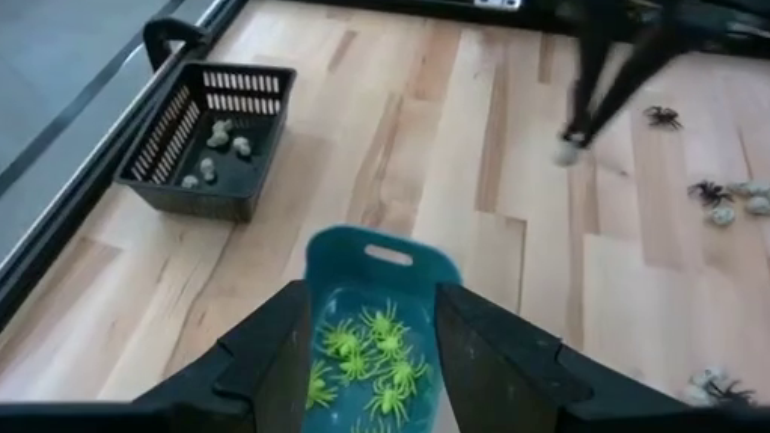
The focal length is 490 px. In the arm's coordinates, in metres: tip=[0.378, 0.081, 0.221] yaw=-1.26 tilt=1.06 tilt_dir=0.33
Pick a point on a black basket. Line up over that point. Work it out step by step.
Black basket: pixel (210, 138)
Where the gripper would land: below the picture
Gap right in the picture ≈ -0.135 m
Gap up in the picture ≈ 0.304 m
Picture right, in the arm's axes = (cos(yaw), sin(yaw)) = (cos(-1.26), sin(-1.26)) = (0.306, -0.952)
Picture up, in the arm's axes = (-sin(yaw), cos(yaw)) = (0.952, 0.306)
Move = gap right * picture right + gap up * picture up = -0.135 * (0.306, -0.952) + 0.304 * (0.952, 0.306) = (0.248, 0.222) m
Target = tip + move = (0.378, 0.081) + (0.248, 0.222) = (0.626, 0.303) m
Distance to move = sqrt(0.248^2 + 0.222^2) = 0.333 m
Already lined up (within 0.02 m)? 0.333 >= 0.02, so no
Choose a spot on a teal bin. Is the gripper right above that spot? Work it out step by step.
Teal bin: pixel (374, 261)
Where the gripper would land: below the picture
Gap right in the picture ≈ 0.012 m
Gap up in the picture ≈ 0.141 m
Picture right, in the arm's axes = (cos(yaw), sin(yaw)) = (cos(-1.26), sin(-1.26)) = (0.306, -0.952)
Picture up, in the arm's axes = (-sin(yaw), cos(yaw)) = (0.952, 0.306)
Move = gap right * picture right + gap up * picture up = 0.012 * (0.306, -0.952) + 0.141 * (0.952, 0.306) = (0.138, 0.032) m
Target = tip + move = (0.378, 0.081) + (0.138, 0.032) = (0.516, 0.113) m
Distance to move = sqrt(0.138^2 + 0.032^2) = 0.142 m
Lined up (within 0.02 m)? 0.142 >= 0.02, so no
